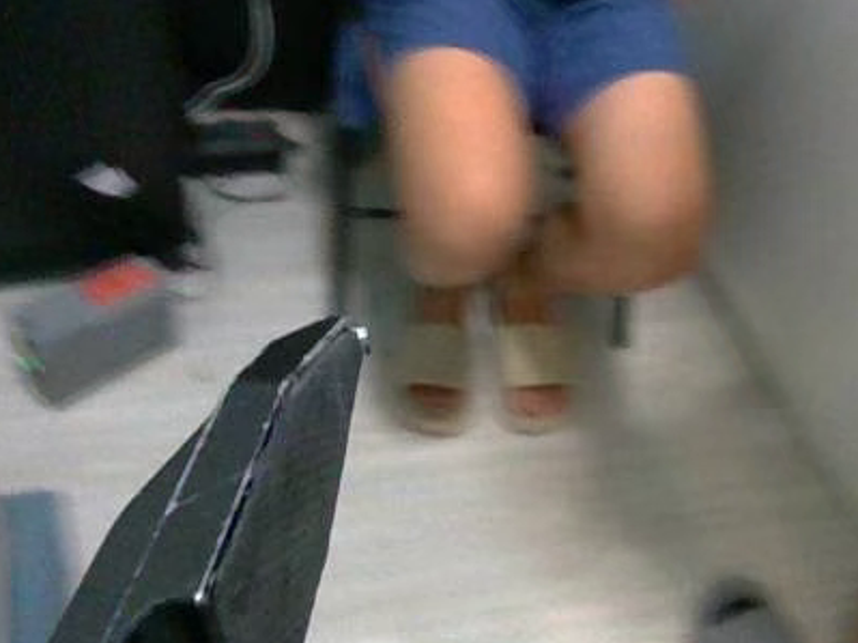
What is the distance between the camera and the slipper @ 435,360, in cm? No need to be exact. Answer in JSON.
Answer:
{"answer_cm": 110}
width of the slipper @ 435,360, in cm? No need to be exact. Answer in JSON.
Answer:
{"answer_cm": 8}
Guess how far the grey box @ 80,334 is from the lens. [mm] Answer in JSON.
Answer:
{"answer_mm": 991}
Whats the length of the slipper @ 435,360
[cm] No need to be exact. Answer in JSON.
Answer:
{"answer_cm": 14}
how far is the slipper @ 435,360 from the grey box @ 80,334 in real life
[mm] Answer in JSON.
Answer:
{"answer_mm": 402}
